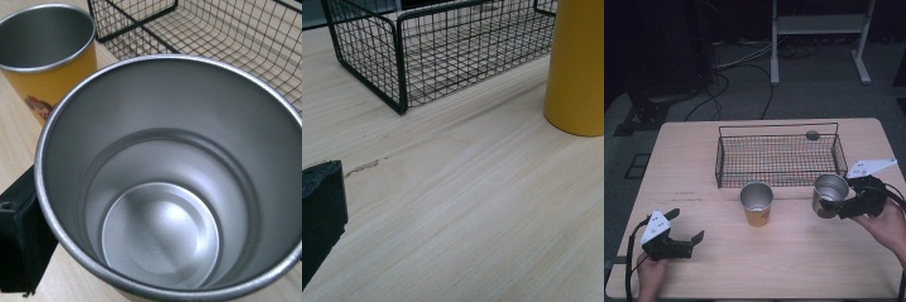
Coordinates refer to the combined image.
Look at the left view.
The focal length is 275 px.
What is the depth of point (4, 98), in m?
0.332
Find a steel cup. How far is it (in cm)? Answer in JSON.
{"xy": [177, 182], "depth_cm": 12.5}
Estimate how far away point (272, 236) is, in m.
0.080
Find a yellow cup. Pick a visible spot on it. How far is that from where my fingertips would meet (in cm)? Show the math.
Where the fingertips would meet: pixel (163, 166), depth: about 11.2 cm
Yellow cup: pixel (41, 57), depth: about 25.8 cm
Forward = object depth - fingertip depth = 25.8 - 11.2 = 14.6 cm
Right of the fingertips: about -10.5 cm
Down from the fingertips: about -9.5 cm
Total distance = sqrt(forward^2 + right^2 + down^2) = sqrt(14.6^2 + (-10.5)^2 + (-9.5)^2) = 20.3 cm
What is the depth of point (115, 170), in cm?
11.4
